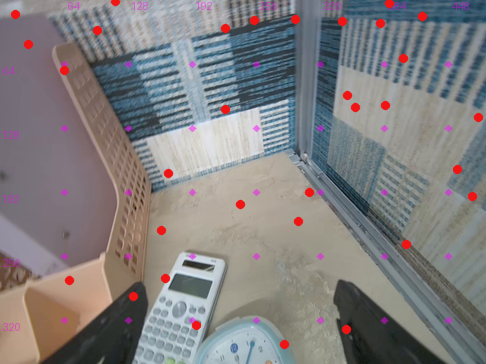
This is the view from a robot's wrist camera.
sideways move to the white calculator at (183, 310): left: 8 centimetres
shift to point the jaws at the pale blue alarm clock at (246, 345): right: 0 centimetres; down: 15 centimetres
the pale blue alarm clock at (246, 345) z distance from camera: 21 centimetres
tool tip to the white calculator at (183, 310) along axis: 10 centimetres
